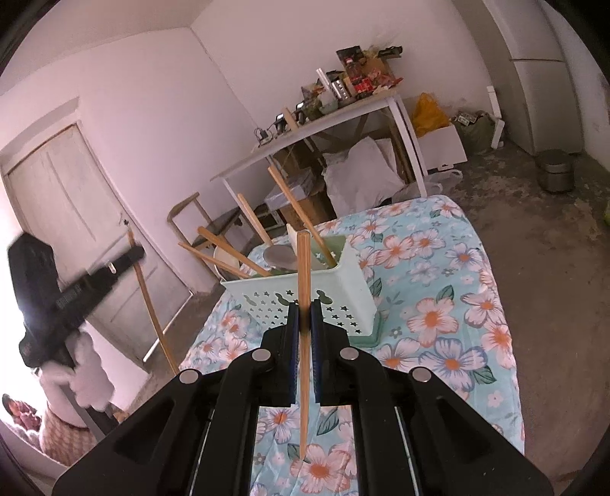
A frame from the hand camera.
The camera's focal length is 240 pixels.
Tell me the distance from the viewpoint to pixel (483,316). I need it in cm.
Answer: Around 21.3 cm.
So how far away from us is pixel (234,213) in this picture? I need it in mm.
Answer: Around 1667 mm.
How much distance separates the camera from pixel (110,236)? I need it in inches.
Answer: Around 54.5 in.
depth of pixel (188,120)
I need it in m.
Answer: Around 1.803 m.
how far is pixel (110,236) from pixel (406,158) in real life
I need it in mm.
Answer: Around 2335 mm.
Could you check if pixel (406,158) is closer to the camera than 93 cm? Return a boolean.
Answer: False
